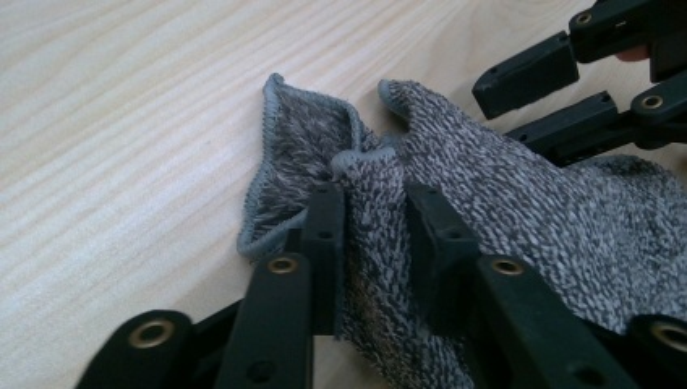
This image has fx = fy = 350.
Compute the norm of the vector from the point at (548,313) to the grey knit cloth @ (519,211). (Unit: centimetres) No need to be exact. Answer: The estimated distance from the grey knit cloth @ (519,211) to the point at (548,313) is 4cm.
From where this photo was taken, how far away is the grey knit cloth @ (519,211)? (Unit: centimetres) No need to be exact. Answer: The camera is separated from the grey knit cloth @ (519,211) by 9cm.
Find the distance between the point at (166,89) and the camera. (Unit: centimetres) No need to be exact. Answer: From where the picture was taken, the point at (166,89) is about 15cm away.
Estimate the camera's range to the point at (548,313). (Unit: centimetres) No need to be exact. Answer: Seen from the camera, the point at (548,313) lies at a depth of 6cm.
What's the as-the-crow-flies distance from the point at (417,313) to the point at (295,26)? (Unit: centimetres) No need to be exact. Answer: The distance separating the point at (417,313) and the point at (295,26) is roughly 15cm.
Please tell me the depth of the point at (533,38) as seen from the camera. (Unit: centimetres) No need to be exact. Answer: The point at (533,38) lies at roughly 22cm from the camera.
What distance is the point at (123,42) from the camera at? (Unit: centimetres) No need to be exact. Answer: The distance between the lens and the point at (123,42) is 15cm.
